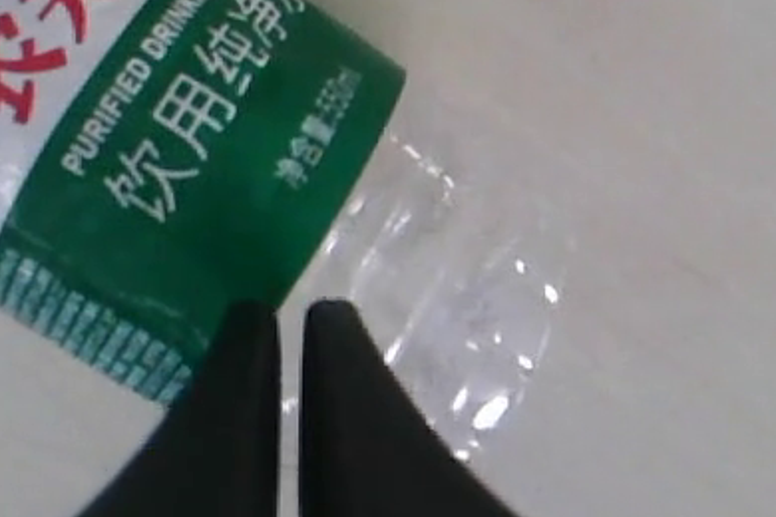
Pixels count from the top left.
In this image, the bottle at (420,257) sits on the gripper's right.
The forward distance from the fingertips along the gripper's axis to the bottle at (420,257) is 7.0 cm.
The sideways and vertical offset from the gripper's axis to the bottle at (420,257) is 2.6 cm to the right and 2.2 cm down.
